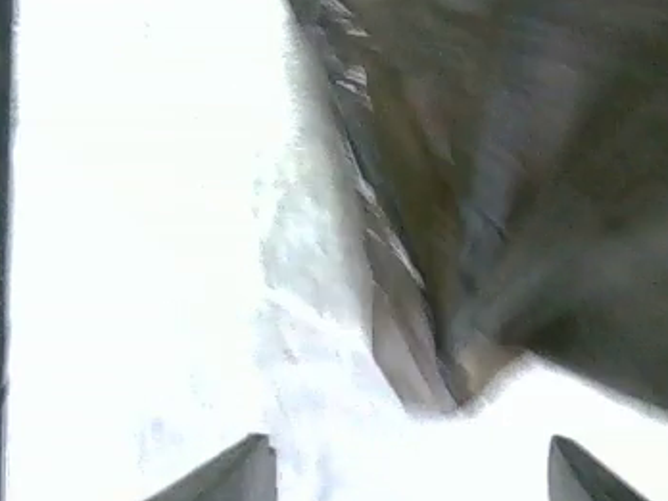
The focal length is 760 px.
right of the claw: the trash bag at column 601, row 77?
Yes.

